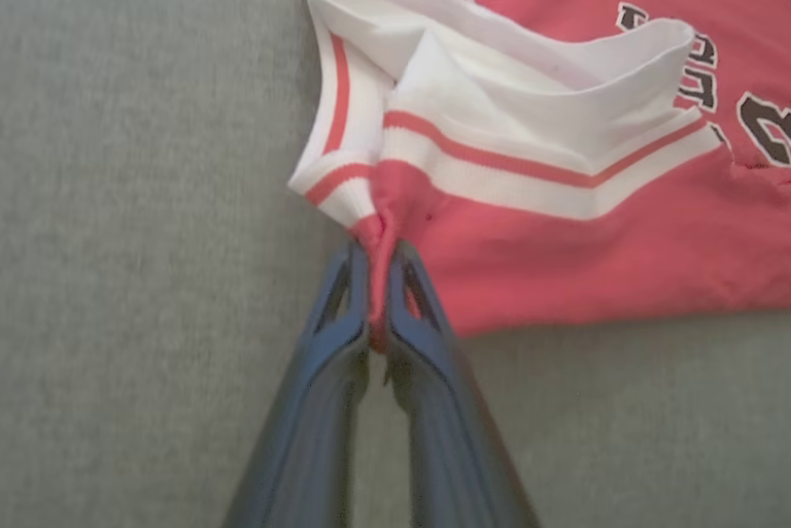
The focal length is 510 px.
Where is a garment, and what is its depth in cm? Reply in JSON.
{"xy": [578, 207], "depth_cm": 14.9}
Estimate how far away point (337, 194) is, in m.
0.11
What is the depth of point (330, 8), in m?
0.15
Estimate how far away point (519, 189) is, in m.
0.14
